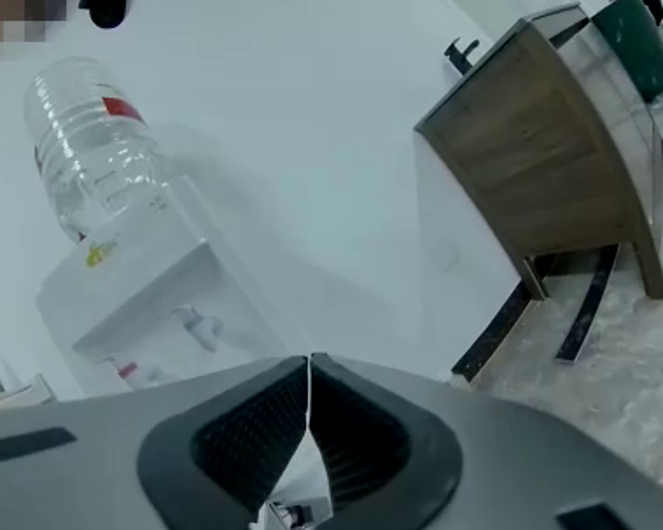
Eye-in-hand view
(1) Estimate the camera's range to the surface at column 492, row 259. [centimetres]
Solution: 81 centimetres
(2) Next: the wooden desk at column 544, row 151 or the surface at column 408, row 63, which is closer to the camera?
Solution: the wooden desk at column 544, row 151
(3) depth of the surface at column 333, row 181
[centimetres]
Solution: 69 centimetres
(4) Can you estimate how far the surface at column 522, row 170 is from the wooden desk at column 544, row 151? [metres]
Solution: 0.09 metres
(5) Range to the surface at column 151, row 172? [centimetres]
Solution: 37 centimetres
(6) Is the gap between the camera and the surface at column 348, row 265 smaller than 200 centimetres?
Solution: yes
